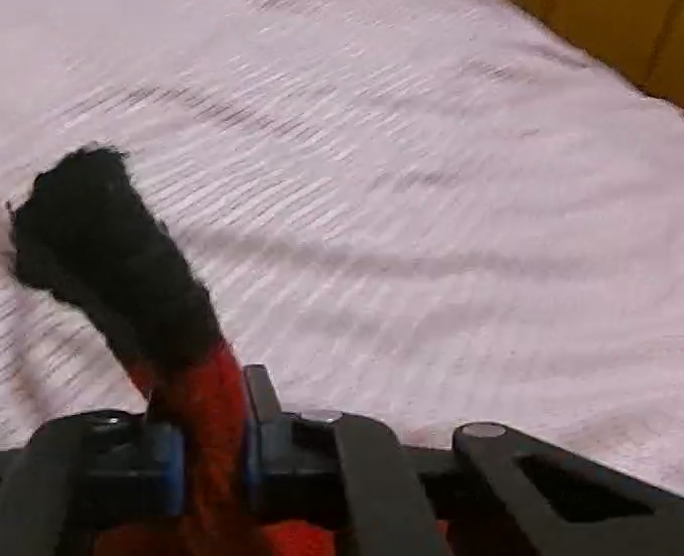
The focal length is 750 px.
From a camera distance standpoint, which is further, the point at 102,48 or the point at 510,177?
the point at 510,177

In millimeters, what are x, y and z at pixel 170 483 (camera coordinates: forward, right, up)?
(92, -21, -27)

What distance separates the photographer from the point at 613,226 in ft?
2.191

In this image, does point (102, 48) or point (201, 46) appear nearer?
point (102, 48)

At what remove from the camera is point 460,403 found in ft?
1.248

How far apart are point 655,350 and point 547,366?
4.28 inches

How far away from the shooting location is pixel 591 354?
0.459 metres

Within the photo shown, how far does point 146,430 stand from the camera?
0.098 meters

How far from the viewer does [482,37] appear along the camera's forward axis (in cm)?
111.5

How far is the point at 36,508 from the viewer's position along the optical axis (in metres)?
0.070

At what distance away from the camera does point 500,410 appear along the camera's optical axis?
38.3cm

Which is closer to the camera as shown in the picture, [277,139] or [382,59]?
[277,139]

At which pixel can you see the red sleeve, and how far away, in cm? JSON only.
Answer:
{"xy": [208, 417], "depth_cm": 10.2}

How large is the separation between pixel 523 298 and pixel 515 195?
169 mm

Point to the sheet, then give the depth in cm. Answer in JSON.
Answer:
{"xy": [495, 205], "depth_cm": 60.7}

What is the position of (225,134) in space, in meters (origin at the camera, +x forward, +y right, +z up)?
(0.529, -0.084, 0.104)

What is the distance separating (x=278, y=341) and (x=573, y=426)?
0.545 ft

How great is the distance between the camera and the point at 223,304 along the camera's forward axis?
1.233ft

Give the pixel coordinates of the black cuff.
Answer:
(109,250)

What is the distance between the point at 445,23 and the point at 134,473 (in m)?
1.132
